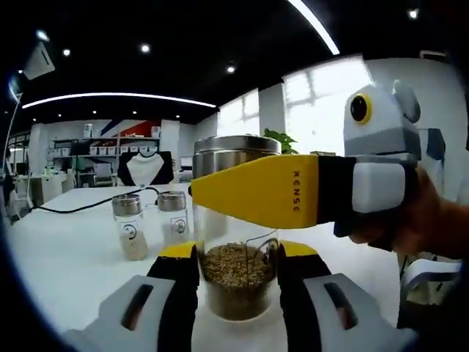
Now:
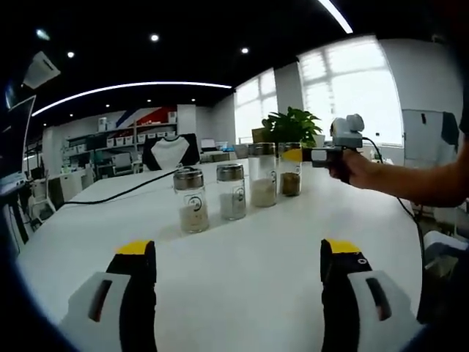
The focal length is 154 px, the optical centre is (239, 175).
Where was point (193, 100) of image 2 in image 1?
[177, 116]
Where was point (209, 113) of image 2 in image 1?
[192, 131]
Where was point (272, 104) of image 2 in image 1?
[254, 125]
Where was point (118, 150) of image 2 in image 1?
[100, 159]
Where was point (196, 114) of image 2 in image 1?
[179, 131]
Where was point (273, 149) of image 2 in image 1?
moved
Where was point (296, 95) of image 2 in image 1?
[278, 117]
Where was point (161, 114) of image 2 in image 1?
[145, 127]
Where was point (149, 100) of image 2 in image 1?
[134, 112]
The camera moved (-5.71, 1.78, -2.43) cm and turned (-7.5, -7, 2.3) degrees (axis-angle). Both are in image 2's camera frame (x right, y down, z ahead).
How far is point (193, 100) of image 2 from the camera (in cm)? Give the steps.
In image 1: (177, 116)
Lens distortion: too large to triangulate
Depth by eye ≈ 487.3 cm
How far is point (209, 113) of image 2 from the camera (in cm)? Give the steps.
In image 1: (192, 131)
Lens distortion: small
Corrected for the turn = (192, 131) rotated by (7.5, 7, -2.3) degrees = (208, 112)
Parallax in x = 208 − 209 = -1 px, too small to triangulate
Depth by eye ≈ 533.3 cm
